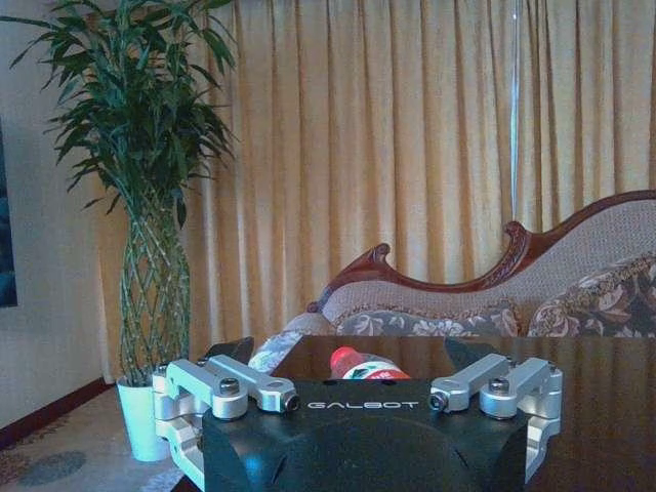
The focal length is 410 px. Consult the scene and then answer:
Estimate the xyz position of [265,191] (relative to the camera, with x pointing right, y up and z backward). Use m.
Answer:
(-0.380, 0.355, -2.364)

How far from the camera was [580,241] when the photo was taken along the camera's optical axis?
5.333 ft

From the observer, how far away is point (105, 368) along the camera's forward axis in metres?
2.530

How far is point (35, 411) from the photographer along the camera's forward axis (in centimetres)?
204.6

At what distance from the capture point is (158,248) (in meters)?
1.779

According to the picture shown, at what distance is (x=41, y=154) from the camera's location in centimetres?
214.0

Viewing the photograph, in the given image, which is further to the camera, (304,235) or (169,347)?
(304,235)

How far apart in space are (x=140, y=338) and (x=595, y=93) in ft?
8.498

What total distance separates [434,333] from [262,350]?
2.049ft

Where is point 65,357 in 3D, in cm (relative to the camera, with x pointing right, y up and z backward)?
(-149.9, -59.5, -225.1)

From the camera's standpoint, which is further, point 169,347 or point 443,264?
point 443,264

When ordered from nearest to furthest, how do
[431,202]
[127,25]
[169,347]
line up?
[127,25]
[169,347]
[431,202]

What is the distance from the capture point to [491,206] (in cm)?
215.6

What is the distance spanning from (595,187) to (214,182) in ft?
6.963

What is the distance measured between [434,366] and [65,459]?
6.522ft

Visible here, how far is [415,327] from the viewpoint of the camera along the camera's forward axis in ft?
4.930

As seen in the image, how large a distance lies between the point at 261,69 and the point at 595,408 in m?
2.382

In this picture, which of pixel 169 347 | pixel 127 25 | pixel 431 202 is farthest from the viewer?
pixel 431 202

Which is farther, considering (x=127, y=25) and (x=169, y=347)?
(x=169, y=347)

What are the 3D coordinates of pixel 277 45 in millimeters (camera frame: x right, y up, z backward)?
(-308, 1185, -2301)

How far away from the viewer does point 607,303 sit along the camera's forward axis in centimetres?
139.2

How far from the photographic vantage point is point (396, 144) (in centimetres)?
224.6

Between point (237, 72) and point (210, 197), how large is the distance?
0.745 meters
